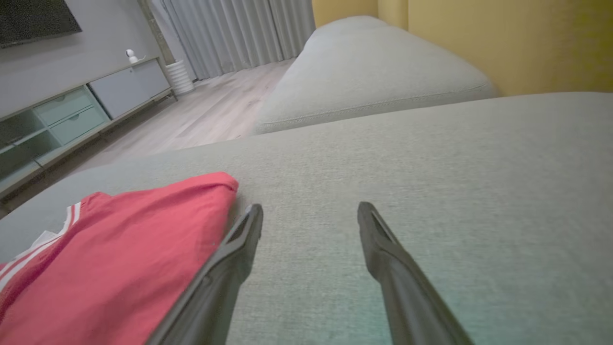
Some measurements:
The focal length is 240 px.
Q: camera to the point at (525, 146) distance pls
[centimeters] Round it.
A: 21 cm.
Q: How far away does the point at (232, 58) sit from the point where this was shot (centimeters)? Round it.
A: It's about 331 cm away.
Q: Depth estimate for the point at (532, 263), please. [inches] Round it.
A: Around 5 in.
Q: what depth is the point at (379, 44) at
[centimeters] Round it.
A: Roughly 79 cm from the viewpoint.
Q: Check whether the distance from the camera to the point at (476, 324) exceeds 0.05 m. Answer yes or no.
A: yes
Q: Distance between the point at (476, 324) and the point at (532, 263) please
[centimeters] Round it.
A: That's roughly 5 cm.
